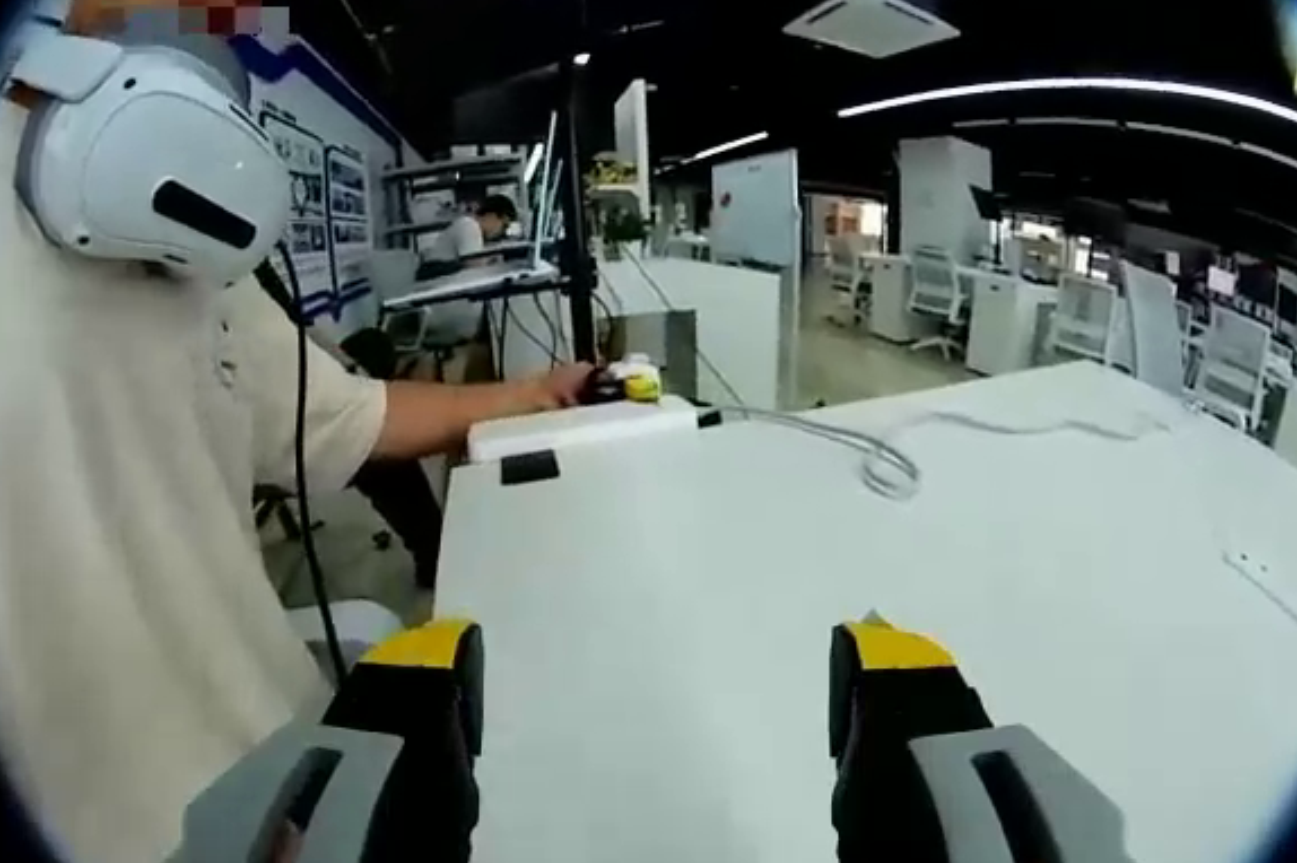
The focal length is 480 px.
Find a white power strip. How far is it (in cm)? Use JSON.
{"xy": [624, 419], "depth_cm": 45.7}
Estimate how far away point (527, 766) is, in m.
0.151
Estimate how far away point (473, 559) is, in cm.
28.2
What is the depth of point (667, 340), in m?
2.141
